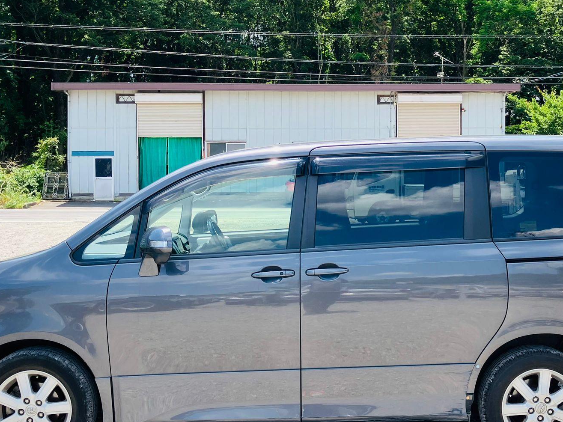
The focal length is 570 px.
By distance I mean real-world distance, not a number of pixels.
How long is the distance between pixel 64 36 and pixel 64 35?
0.06 m

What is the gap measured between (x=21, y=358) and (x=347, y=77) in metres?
42.9

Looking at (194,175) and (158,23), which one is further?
(158,23)

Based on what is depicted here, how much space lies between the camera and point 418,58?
46072 mm

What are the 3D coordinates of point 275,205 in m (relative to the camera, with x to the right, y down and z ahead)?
(-0.03, -0.04, 3.75)

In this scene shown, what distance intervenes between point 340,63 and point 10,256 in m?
36.5

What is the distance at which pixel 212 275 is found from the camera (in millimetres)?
3565

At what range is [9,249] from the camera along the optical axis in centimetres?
1256

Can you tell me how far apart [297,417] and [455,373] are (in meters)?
1.01

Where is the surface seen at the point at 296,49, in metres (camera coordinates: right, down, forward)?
(1.17, -12.78, 44.65)

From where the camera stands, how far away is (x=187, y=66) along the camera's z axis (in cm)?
4393

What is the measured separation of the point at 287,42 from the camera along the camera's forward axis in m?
44.7

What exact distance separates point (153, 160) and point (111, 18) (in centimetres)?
1804

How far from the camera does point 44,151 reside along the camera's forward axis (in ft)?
101

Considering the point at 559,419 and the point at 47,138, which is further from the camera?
the point at 47,138

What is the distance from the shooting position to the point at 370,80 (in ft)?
143

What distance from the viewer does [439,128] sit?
27271 mm

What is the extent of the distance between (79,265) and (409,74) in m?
44.6

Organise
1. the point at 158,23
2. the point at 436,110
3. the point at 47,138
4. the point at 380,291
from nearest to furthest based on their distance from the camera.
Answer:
the point at 380,291 → the point at 436,110 → the point at 47,138 → the point at 158,23

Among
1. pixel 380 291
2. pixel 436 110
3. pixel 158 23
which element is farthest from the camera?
pixel 158 23

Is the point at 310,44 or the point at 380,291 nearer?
the point at 380,291

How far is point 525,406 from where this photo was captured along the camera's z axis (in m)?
3.50

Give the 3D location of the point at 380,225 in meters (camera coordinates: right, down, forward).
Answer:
(0.63, 0.09, 3.60)
